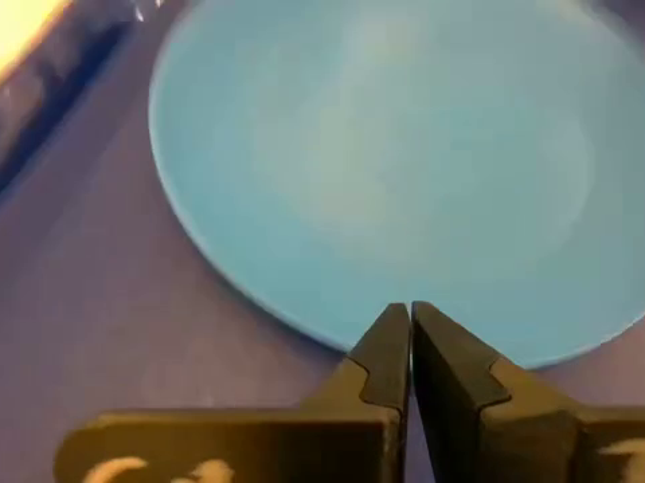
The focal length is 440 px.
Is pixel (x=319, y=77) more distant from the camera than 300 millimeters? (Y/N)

N

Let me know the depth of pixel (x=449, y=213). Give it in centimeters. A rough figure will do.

Approx. 18 centimeters

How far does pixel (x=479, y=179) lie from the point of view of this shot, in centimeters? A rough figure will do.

Approx. 19 centimeters

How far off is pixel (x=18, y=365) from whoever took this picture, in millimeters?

Approx. 160 millimeters

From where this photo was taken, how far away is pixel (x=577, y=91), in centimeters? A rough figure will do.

Approx. 21 centimeters

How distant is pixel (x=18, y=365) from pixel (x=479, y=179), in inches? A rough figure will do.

Approx. 8 inches

